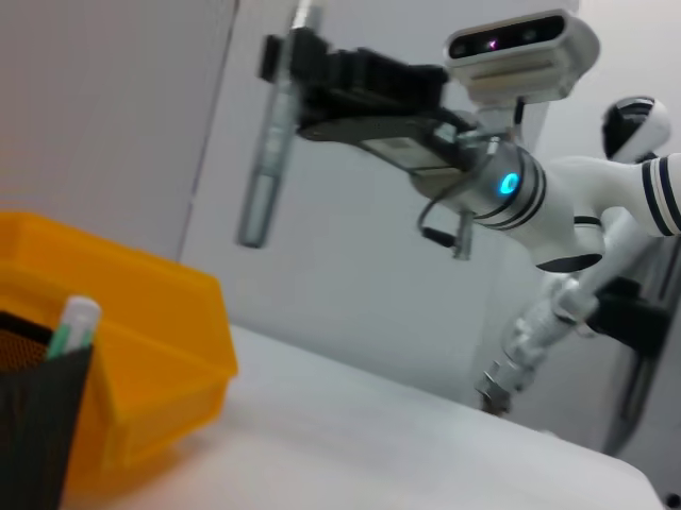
Q: dist the orange bin at (138, 339) to the spot at pixel (18, 398)? Round it.
A: 22 centimetres
Q: Which is the more distant of the spot at pixel (18, 398) and the spot at pixel (410, 464)?
A: the spot at pixel (410, 464)
Q: The spot at pixel (410, 464) from the spot at pixel (319, 440), distance? Round it.
A: 8 centimetres
Q: Give the depth of the orange bin at (138, 339) relative to the camera. Round it.
A: 49 centimetres
Q: Which has more distance from the camera: the spot at pixel (259, 143) or the spot at pixel (497, 402)?
A: the spot at pixel (497, 402)
Q: From the camera's viewpoint, is the spot at pixel (505, 481) closer in than the spot at pixel (192, 41)? Write 1 for yes and 0 for no.
A: 1
Q: How far is the spot at pixel (505, 481) away from the spot at pixel (497, 402)? Round it.
A: 151 centimetres
